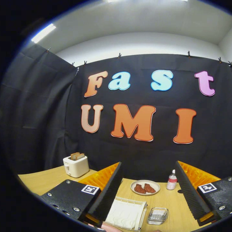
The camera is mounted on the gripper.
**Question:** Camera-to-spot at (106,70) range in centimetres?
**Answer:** 102.6

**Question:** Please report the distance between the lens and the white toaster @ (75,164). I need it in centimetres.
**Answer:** 63.2

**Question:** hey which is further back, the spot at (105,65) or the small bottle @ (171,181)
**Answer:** spot at (105,65)

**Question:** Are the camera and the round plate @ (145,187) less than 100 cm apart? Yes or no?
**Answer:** Yes.

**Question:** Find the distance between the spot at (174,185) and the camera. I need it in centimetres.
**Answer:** 43.4

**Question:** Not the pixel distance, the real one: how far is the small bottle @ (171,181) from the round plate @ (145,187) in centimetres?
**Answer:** 18.3

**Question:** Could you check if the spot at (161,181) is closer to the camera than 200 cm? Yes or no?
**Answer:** Yes.

